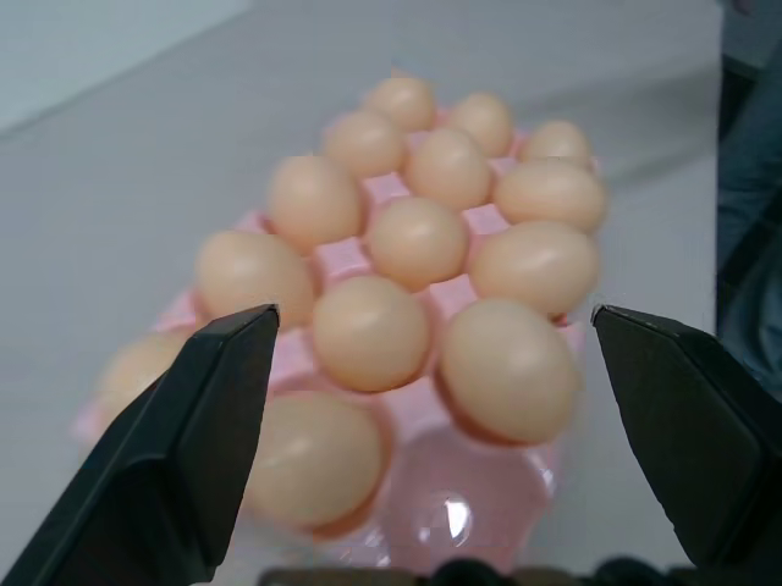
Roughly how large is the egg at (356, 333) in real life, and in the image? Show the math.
True span ≈ 3.9 cm
Edge pixels: (312, 333), (429, 333)
Apparent span = 429 − 312 = 117 px
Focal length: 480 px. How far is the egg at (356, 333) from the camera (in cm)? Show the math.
Distance = focal length × true span / apparent span = 480 × 3.9 / 117 = 16.0 cm
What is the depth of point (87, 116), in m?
0.29
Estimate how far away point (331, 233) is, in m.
0.19
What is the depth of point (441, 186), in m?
0.21
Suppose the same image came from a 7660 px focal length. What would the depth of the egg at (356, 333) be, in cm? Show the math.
Distance = focal length × true span / apparent span = 7660 × 3.9 / 117 = 255.3 cm
